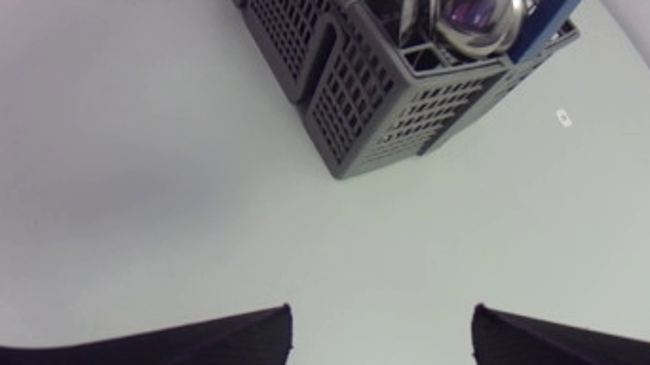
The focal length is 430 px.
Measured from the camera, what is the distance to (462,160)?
312 millimetres

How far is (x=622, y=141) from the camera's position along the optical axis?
1.243ft

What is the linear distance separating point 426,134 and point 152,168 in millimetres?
171

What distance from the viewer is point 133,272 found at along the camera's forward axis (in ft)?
0.75

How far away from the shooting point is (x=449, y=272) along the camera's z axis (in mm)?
274

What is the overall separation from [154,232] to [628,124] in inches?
18.57

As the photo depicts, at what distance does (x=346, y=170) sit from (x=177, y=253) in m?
0.11

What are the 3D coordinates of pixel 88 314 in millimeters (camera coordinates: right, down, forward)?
(-138, 72, 212)

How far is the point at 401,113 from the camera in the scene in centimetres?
20.9

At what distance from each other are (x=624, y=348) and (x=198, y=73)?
28.9cm

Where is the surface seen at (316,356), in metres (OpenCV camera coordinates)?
(-0.007, 0.099, 0.235)

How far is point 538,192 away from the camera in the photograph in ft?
1.05

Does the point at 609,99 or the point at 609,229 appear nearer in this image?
the point at 609,229

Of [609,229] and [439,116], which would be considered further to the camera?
[609,229]

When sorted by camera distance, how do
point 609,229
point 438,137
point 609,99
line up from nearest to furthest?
1. point 438,137
2. point 609,229
3. point 609,99

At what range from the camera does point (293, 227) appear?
262mm

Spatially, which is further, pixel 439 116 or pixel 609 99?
pixel 609 99

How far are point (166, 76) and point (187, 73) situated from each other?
15 mm

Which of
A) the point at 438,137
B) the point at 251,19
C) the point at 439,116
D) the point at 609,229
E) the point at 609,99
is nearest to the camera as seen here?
the point at 439,116

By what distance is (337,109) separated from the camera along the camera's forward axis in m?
0.24

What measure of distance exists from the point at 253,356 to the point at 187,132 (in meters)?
0.20

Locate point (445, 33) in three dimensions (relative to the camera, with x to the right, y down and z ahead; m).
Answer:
(0.052, -0.067, 0.178)

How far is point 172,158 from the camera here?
10.23 inches
